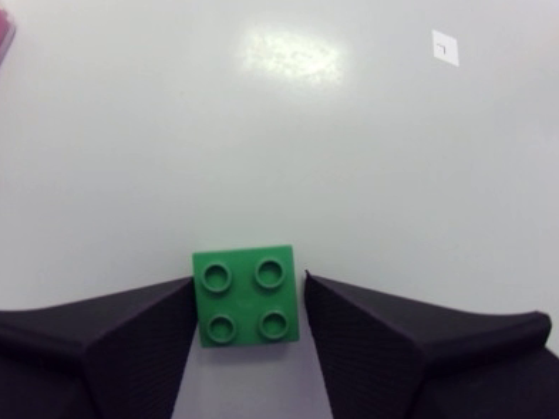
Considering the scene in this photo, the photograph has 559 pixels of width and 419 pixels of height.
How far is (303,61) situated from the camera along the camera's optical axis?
12.6 centimetres

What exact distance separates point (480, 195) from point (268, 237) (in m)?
0.097

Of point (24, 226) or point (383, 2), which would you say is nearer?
point (24, 226)

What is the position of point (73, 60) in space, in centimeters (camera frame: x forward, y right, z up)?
(12.0, -9.8, 7.2)

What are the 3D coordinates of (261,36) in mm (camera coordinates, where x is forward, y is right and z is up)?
(126, -7, 75)

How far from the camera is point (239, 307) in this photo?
0.322 ft

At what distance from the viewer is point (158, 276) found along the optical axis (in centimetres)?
11.4

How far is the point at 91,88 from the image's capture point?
11.9 cm

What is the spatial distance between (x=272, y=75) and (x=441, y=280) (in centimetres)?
11.0

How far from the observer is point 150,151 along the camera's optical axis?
11.8 cm

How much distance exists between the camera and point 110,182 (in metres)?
0.116

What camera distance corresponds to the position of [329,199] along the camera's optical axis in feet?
0.396

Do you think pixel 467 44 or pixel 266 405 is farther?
pixel 467 44

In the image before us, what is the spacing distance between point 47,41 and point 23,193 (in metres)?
0.083

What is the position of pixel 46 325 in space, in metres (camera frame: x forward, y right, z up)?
(0.042, -0.040, -0.021)

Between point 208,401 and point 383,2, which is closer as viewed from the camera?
point 208,401

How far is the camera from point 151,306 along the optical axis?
0.066 m

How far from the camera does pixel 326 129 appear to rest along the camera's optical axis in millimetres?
123

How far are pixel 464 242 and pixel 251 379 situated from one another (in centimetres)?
10.4

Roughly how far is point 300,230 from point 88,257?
0.085 m

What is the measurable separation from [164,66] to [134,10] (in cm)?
4.1
